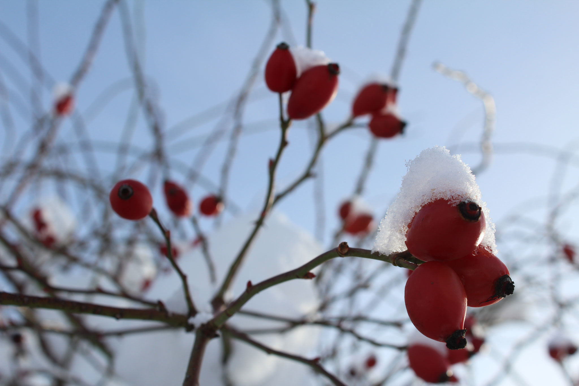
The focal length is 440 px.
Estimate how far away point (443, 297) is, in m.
0.077
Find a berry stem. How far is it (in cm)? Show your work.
Location: (174, 263)
Edge pixels: (153, 207), (195, 314)
Apparent span = sqrt((195 - 153)^2 + (314 - 207)^2) = 115 px
Real span ≈ 3.2 cm
Distance from the camera = focal length * real span / apparent span = 440 * 3.2 / 115 = 12.2 cm
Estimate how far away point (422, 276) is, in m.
0.080
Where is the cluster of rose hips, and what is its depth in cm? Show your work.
Location: (450, 269)
Edge pixels: (449, 347), (451, 201)
Apparent span = sqrt((451 - 449)^2 + (347 - 201)^2) = 146 px
Real span ≈ 2.7 cm
Distance from the camera = focal length * real span / apparent span = 440 * 2.7 / 146 = 8.1 cm
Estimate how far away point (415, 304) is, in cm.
8.0
